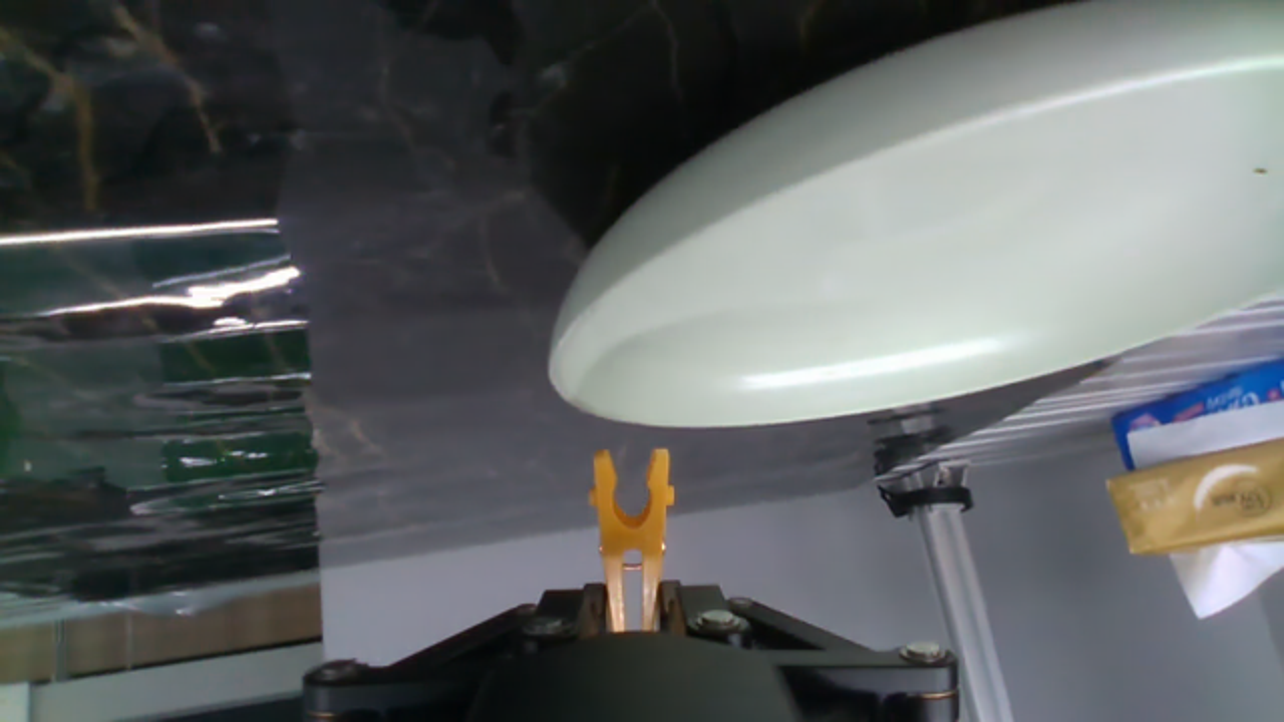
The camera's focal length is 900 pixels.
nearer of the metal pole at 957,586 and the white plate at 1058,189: the white plate
